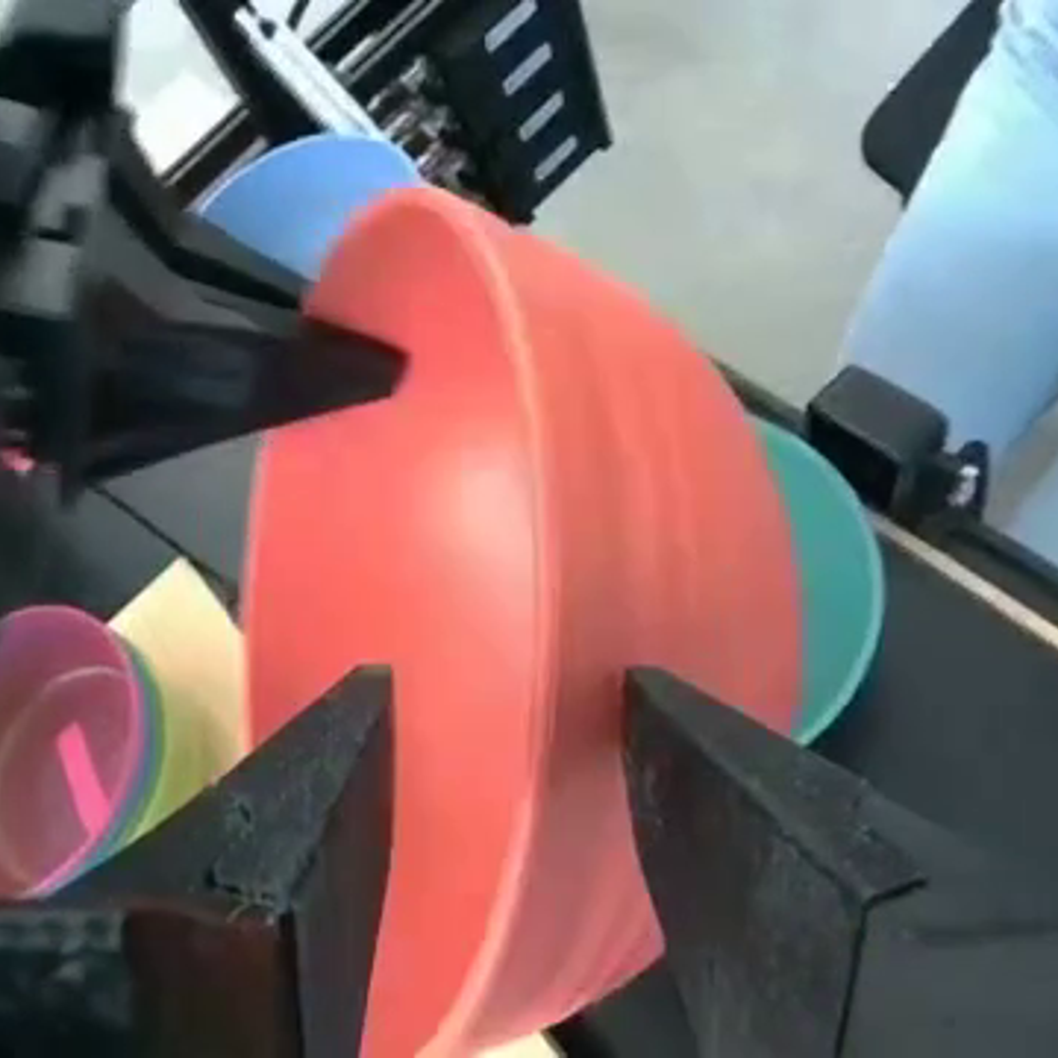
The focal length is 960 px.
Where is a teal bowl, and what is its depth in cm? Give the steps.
Position in the image: (836, 545)
Opposite edges: (815, 453), (845, 710)
Size in pixels = √((845 − 815)² + (710 − 453)²) = 259 px
True size ≈ 9.4 cm
Depth = focal length × true size ÷ size in pixels = 960 × 9.4 ÷ 259 = 34.8 cm
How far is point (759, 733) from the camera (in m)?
0.085
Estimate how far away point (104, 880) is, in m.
0.061
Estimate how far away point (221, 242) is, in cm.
21.2
